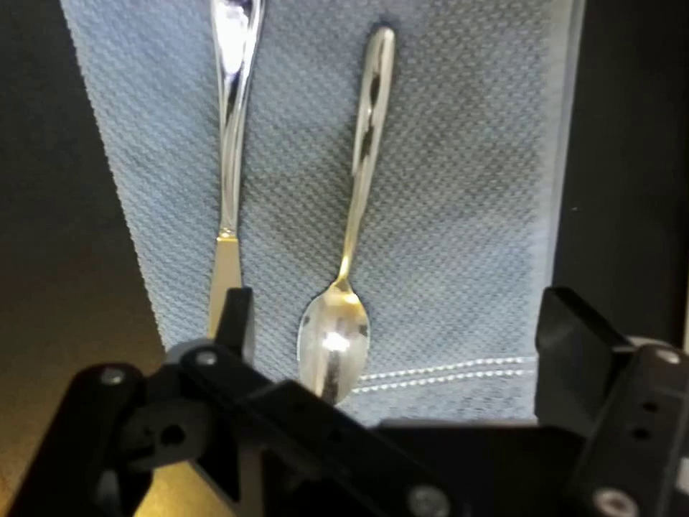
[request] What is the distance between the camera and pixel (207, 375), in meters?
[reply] 0.107 m.
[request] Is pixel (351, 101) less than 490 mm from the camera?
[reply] Yes.
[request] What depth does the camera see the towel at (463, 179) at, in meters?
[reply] 0.256 m.
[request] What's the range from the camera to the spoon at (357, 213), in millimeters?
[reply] 256 mm.
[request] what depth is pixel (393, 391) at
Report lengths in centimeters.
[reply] 31.0 cm.
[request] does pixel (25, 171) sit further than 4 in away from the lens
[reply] Yes.
